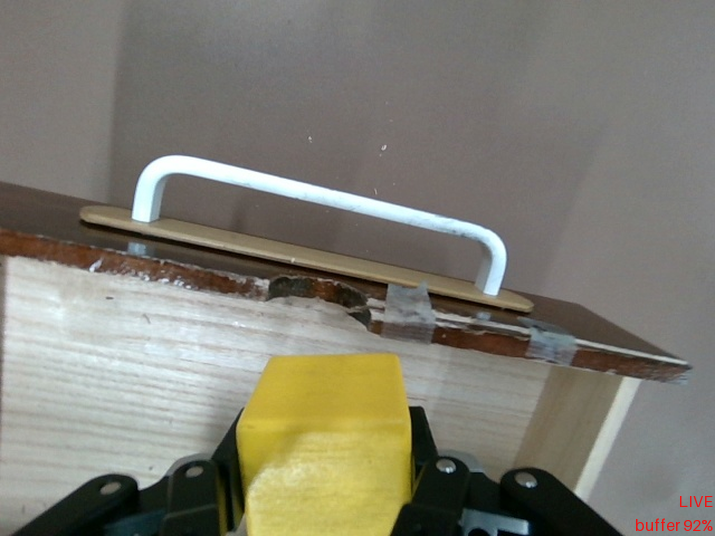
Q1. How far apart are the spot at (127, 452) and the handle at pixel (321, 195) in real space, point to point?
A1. Around 18.5 cm, point to point.

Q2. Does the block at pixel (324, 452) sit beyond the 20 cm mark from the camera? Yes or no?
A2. No.

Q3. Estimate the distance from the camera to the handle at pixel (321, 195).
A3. The handle at pixel (321, 195) sits about 18.3 cm away.

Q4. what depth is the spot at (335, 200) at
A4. It's roughly 18.4 cm from the lens.

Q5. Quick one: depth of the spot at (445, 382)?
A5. Close to 25.1 cm.

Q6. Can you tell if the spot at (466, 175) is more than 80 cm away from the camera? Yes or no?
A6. No.

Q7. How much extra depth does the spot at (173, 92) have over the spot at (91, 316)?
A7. Estimated 7.6 cm.

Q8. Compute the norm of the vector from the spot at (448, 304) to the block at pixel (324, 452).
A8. It comes to 8.5 cm.

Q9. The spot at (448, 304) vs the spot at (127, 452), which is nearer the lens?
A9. It looks like the spot at (448, 304) is nearer.

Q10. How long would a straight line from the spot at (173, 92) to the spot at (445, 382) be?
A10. approx 26.0 cm

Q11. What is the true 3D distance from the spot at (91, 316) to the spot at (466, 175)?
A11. approx 26.5 cm

